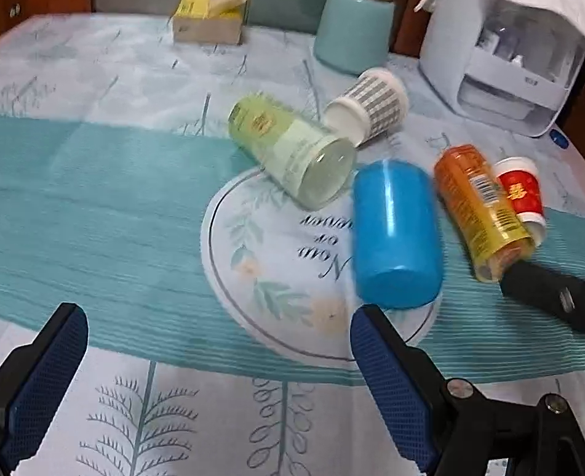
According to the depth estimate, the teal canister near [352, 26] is 47.4 cm from the camera.
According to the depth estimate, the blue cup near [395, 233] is 25.2 cm from the camera.
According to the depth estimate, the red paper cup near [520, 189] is 33.4 cm from the camera.
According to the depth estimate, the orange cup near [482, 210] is 30.3 cm from the camera.
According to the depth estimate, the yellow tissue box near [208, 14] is 47.8 cm from the camera.
